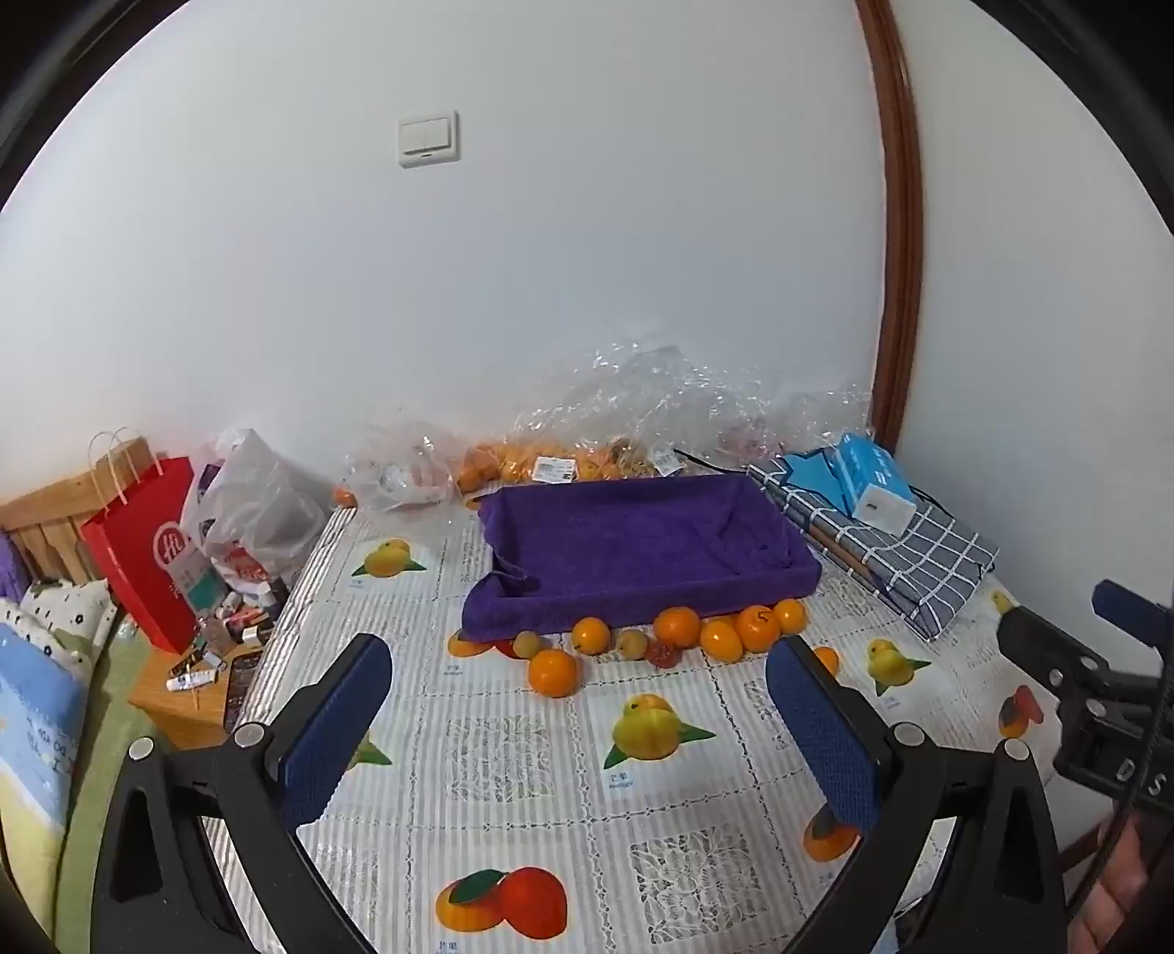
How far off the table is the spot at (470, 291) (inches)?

10.5 in

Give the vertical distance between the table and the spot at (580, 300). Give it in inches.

9.6 in

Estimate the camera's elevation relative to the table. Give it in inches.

12.2 in

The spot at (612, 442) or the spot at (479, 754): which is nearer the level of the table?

the spot at (479, 754)

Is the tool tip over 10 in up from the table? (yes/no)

no

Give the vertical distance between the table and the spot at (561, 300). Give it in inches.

9.6 in

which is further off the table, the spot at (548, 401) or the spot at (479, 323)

the spot at (479, 323)

